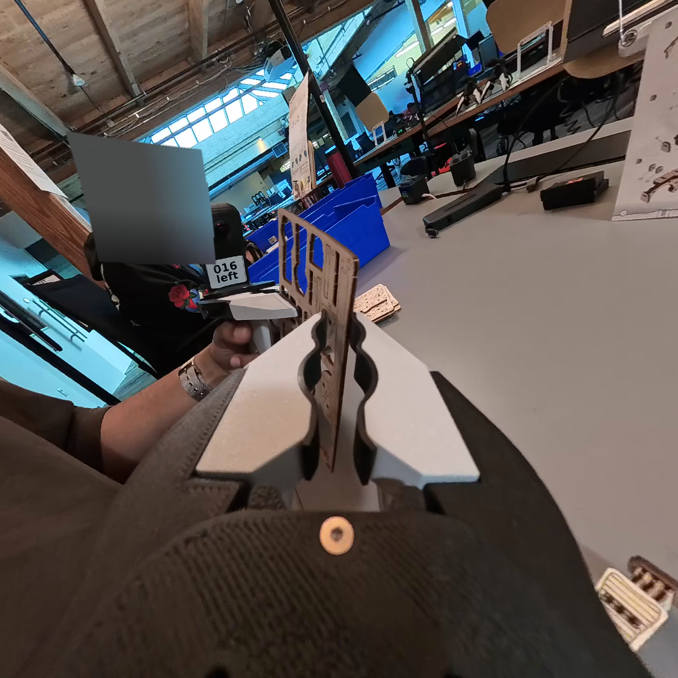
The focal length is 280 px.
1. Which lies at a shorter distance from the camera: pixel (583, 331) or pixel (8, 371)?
Pixel (583, 331)
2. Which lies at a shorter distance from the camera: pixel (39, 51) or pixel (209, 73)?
Pixel (39, 51)
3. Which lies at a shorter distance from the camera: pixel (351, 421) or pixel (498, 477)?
Pixel (498, 477)
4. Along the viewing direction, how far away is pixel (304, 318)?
18.4 cm
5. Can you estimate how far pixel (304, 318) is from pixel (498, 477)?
14.1 cm
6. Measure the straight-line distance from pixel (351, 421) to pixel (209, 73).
694.1 cm
